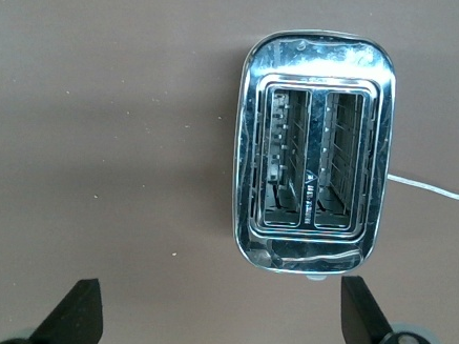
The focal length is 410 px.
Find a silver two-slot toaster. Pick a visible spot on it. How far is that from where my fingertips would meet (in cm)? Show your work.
Where the fingertips would meet: at (221, 284), depth ≈ 16.4 cm
Silver two-slot toaster: at (317, 159), depth ≈ 41.0 cm
Forward = object depth - fingertip depth = 41.0 - 16.4 = 24.6 cm
Right of the fingertips ≈ 8.1 cm
Down from the fingertips ≈ -3.7 cm
Straight-line distance = √(forward² + right² + down²) = √(24.6² + 8.1² + (-3.7)²) = 26.2 cm
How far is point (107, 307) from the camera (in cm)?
63.4
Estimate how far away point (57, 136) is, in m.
0.586
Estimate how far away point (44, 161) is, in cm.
59.2
